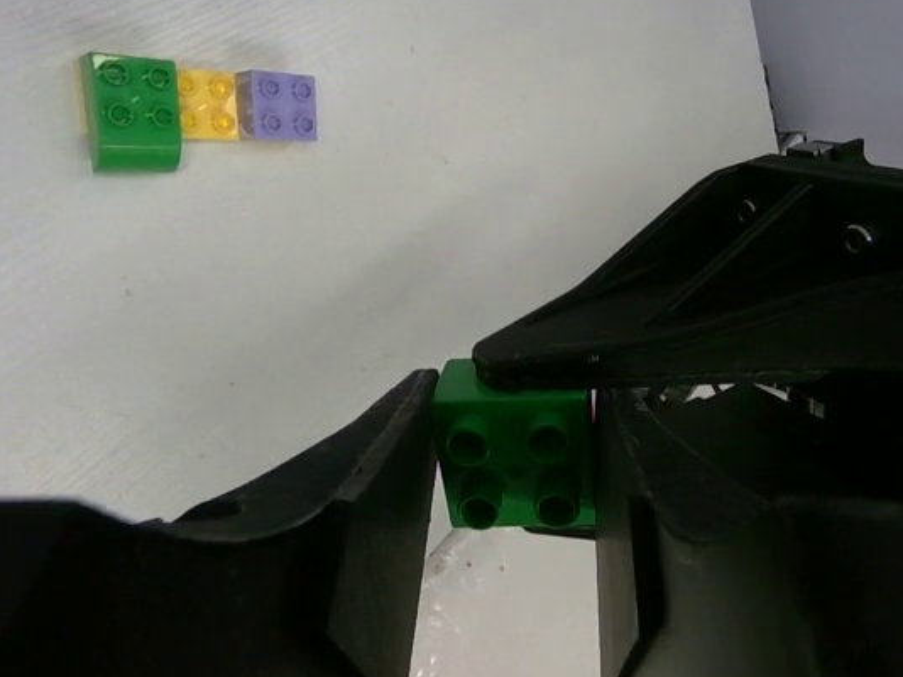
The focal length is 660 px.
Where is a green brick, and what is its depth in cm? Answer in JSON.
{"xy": [131, 93], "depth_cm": 26.9}
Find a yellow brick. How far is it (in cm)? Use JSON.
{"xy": [207, 90], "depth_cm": 30.6}
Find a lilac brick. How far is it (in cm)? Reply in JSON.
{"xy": [278, 110], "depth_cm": 31.2}
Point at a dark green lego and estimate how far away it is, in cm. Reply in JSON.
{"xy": [514, 452], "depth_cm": 13.4}
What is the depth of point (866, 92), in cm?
68.3
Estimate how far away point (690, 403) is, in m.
0.175
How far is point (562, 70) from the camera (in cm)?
47.4
